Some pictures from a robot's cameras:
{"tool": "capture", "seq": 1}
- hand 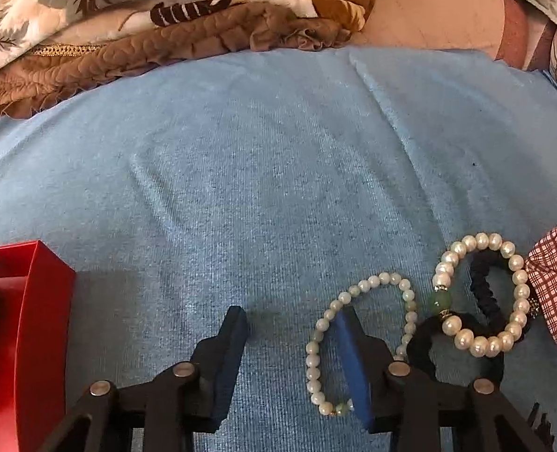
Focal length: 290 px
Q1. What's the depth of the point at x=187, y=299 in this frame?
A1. 12.7 centimetres

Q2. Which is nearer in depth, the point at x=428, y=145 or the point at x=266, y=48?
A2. the point at x=428, y=145

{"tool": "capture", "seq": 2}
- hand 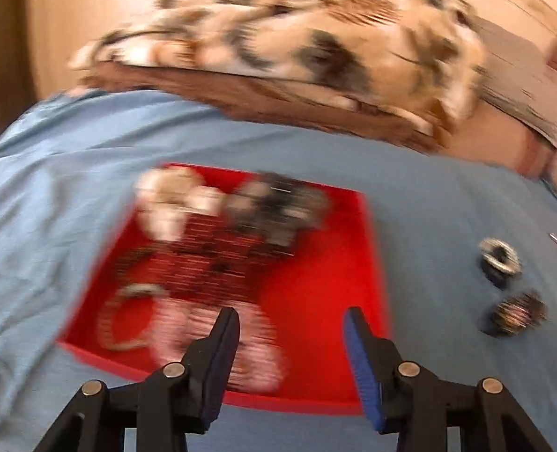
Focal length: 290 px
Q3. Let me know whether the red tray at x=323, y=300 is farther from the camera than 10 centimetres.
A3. yes

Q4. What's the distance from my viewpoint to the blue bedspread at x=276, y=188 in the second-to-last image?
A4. 15.9 centimetres

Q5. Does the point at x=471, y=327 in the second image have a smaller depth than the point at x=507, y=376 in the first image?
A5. no

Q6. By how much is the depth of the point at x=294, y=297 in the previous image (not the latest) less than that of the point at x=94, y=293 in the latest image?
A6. 6.6 centimetres

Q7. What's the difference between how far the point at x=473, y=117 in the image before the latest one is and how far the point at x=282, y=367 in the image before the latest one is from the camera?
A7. 9.1 centimetres

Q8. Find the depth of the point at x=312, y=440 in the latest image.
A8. 15.5 centimetres

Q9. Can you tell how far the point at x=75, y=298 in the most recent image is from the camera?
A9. 20.6 centimetres

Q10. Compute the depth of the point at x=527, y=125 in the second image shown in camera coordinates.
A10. 49.1 centimetres

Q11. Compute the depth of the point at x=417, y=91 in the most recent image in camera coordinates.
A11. 46.1 centimetres

